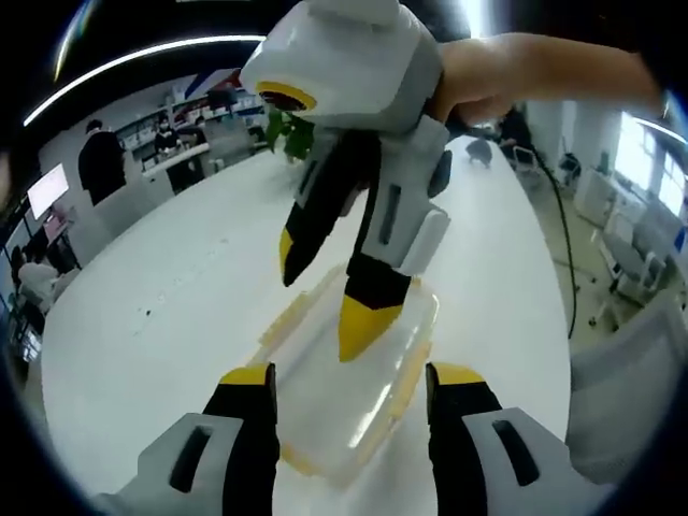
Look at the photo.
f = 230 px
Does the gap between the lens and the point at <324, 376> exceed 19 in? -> Nope.
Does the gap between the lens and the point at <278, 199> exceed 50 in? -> Nope.
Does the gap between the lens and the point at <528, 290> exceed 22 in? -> Nope.
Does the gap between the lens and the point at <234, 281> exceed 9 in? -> Yep.
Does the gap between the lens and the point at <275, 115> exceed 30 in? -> Nope.
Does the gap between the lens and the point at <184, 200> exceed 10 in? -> Yep.
